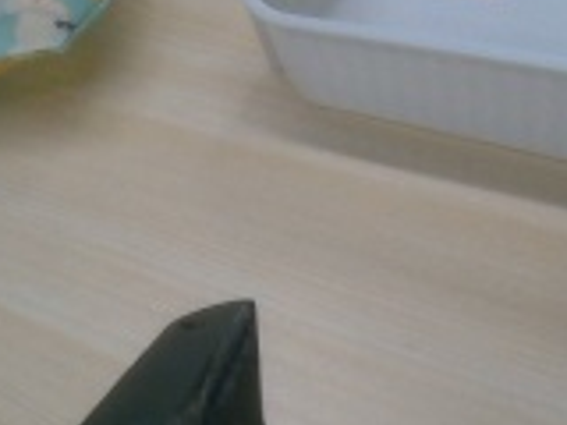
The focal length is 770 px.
Which is nearest the camera out of point (26, 267) and point (501, 313)?
Answer: point (501, 313)
depth of point (193, 115)
[millimeters] Just the number.
Answer: 279
Can you tell how far point (522, 12) is from the camera? [millimeters] Just the number.
Answer: 261
What's the z-distance of point (430, 132) from the camera? [millimeters] Just the number.
Answer: 243
Camera-to-point (23, 292) range? [millimeters] Just the number.
Answer: 251
At what distance from the camera does point (395, 26) appear? [millimeters] Just the number.
Answer: 274
